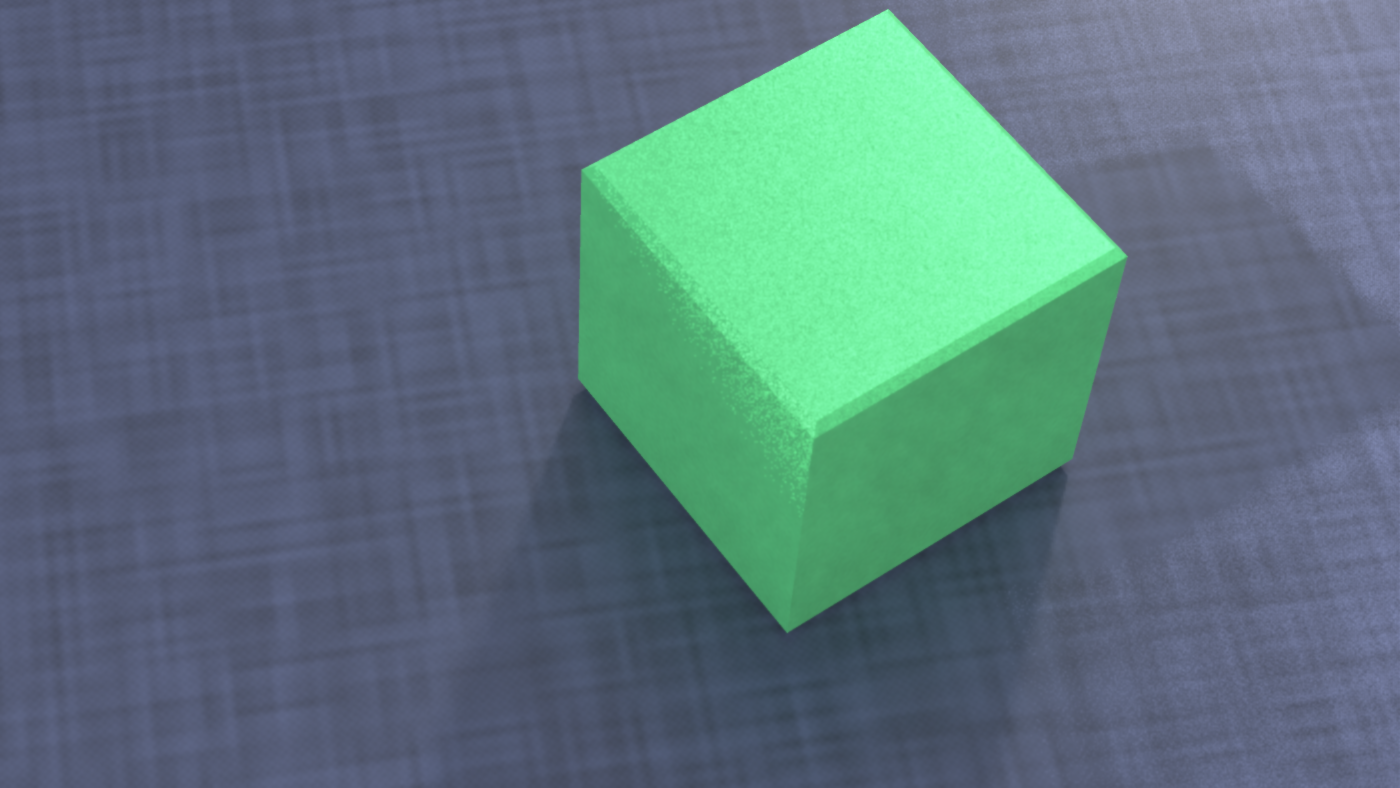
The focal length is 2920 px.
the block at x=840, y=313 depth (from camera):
33.4 cm
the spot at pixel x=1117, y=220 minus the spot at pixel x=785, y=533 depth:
5.6 cm
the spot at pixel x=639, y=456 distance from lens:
37.6 cm
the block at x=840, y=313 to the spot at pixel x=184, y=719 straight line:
9.4 cm
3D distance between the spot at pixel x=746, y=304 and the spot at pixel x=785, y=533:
3.0 cm
